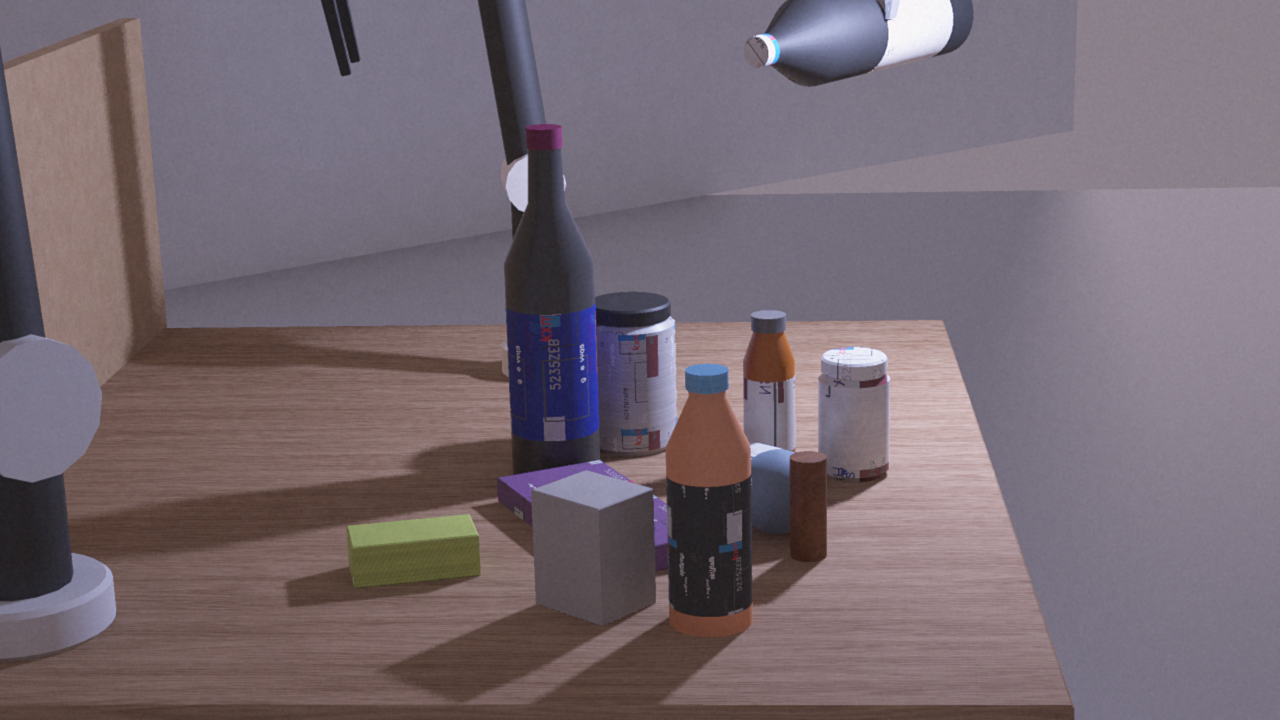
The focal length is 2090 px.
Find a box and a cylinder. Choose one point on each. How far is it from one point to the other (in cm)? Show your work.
Box: at (594, 547), depth ~ 146.2 cm
Cylinder: at (808, 506), depth ~ 157.4 cm
Offset in the image plane ~ 16.0 cm
Depth offset = 157.4 - 146.2 = 11.2 cm
Straight-line distance = sqrt(offset in the image plane**2 + depth offset**2) = sqrt(16.0**2 + 11.2**2) = 19.5 cm
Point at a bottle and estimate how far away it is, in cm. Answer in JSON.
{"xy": [856, 37], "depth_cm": 200.0}
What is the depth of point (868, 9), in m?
2.023
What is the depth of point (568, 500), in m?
1.471
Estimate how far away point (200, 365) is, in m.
2.174
